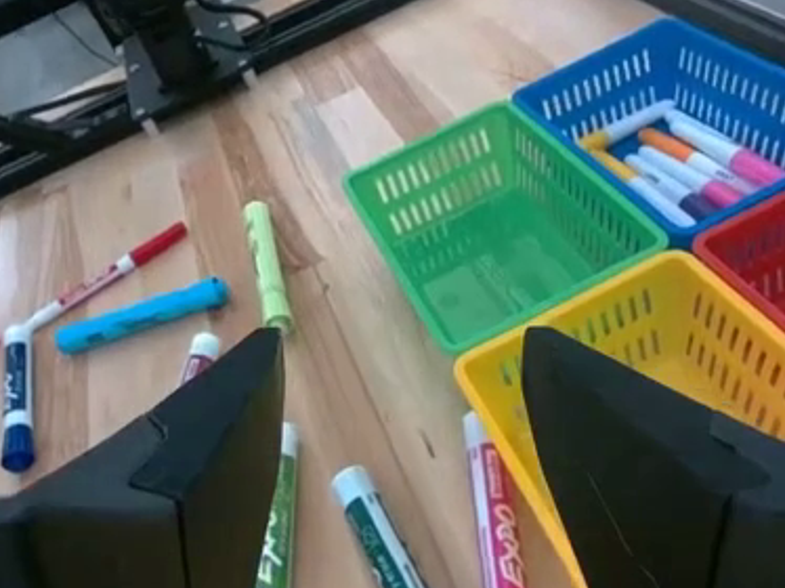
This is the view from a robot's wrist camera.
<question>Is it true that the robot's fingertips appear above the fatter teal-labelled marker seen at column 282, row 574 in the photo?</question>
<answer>Yes.</answer>
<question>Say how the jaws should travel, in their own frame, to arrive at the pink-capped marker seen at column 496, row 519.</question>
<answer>It's 2.1 inches to the right, 5.9 inches down and 4.8 inches forward.</answer>
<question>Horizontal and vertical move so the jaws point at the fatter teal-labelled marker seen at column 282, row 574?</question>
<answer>Shift it 1.4 inches to the left and 7.3 inches down.</answer>
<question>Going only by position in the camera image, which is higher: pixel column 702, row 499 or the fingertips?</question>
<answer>The fingertips are higher in the camera image.</answer>
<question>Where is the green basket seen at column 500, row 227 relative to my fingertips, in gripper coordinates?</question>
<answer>The hand-frame displacement from the fingertips to the green basket seen at column 500, row 227 is 3.4 inches to the right, 3.4 inches down and 11.6 inches forward.</answer>
